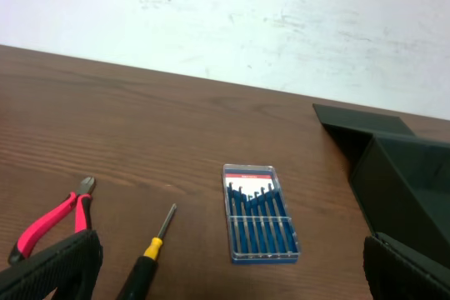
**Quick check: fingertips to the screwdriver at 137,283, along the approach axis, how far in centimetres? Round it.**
8 cm

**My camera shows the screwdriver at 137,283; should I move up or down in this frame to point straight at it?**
down

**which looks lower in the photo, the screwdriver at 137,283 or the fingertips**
the screwdriver at 137,283

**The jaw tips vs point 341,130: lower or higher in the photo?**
lower

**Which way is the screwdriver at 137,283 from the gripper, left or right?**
left

